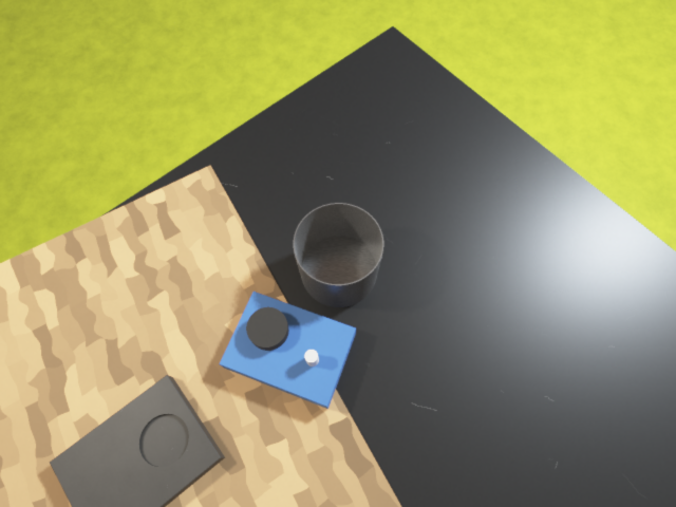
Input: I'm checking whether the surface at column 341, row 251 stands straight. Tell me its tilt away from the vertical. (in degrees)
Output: 90 degrees
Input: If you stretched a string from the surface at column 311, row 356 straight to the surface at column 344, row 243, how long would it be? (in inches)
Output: 5 inches
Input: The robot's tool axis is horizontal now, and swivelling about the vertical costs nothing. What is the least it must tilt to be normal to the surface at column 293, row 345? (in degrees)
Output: 90 degrees
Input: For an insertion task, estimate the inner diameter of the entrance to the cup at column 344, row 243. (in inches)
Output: 3 inches
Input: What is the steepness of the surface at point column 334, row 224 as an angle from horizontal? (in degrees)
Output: 89 degrees
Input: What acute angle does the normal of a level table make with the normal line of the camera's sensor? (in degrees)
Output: 23 degrees
